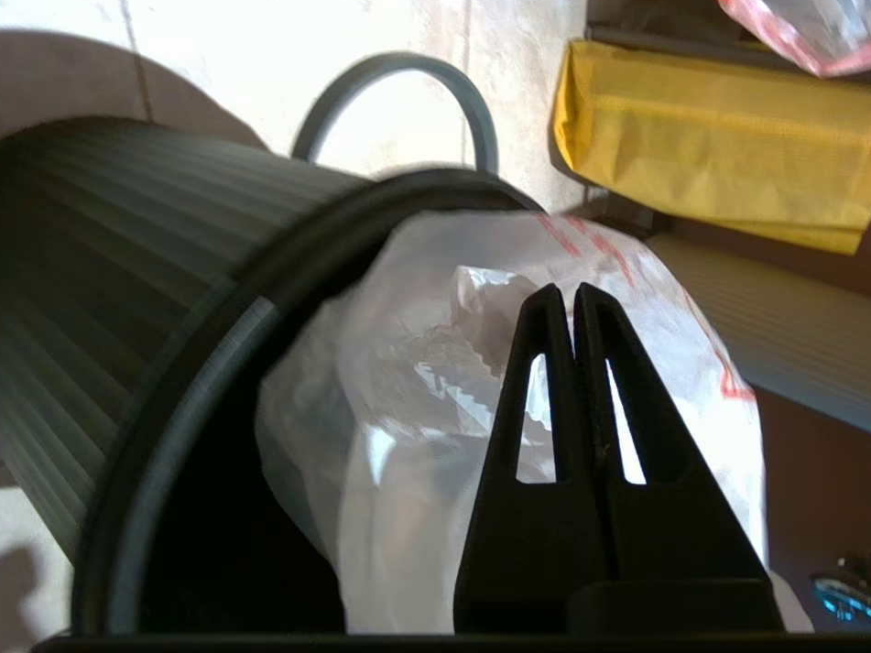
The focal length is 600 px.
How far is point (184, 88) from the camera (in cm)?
38.6
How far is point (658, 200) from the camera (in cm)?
74.0
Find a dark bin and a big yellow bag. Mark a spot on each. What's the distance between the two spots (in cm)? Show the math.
Dark bin: pixel (146, 246), depth ~ 21.3 cm
Big yellow bag: pixel (748, 147), depth ~ 62.9 cm
Difference across the image ~ 41.4 cm
Depth difference = 62.9 - 21.3 = 41.6 cm
Straight-line distance = sqrt(difference across the image**2 + depth difference**2) = sqrt(41.4**2 + 41.6**2) = 58.7 cm
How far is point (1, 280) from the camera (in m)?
0.253
